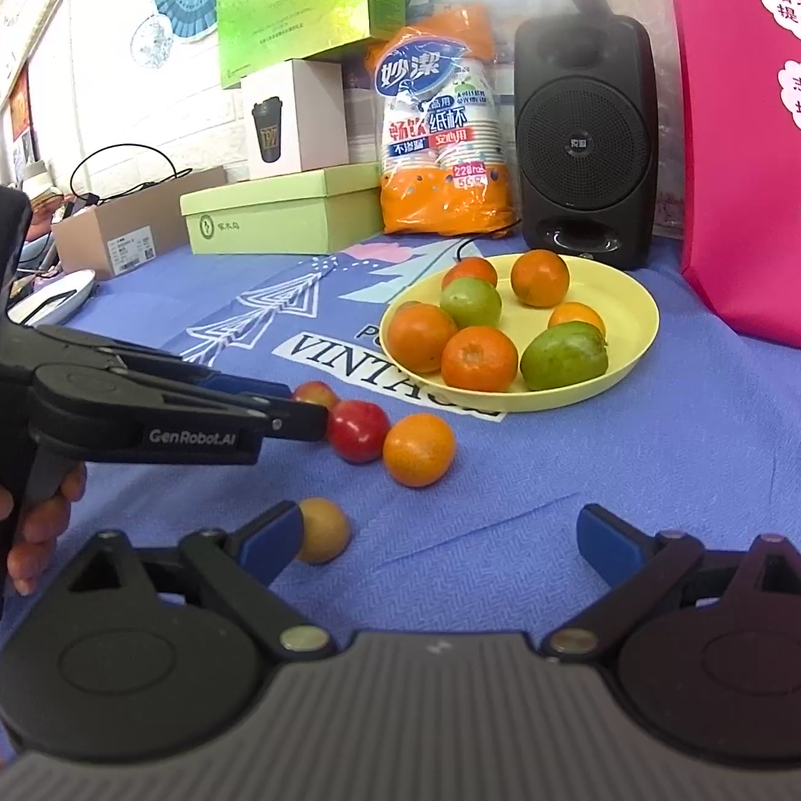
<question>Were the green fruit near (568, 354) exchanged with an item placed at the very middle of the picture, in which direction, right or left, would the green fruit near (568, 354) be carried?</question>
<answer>left</answer>
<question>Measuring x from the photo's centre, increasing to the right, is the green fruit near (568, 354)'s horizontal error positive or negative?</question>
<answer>positive</answer>
